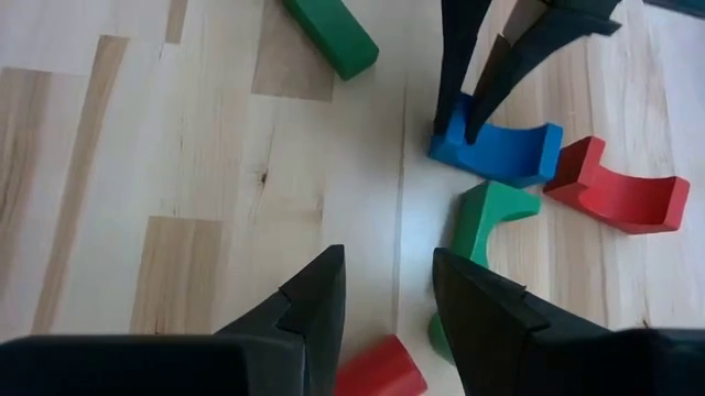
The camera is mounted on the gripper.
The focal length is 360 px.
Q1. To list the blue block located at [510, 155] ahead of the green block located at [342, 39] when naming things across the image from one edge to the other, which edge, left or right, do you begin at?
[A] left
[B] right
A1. B

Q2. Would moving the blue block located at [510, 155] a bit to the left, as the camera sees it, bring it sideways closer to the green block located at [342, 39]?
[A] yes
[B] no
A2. A

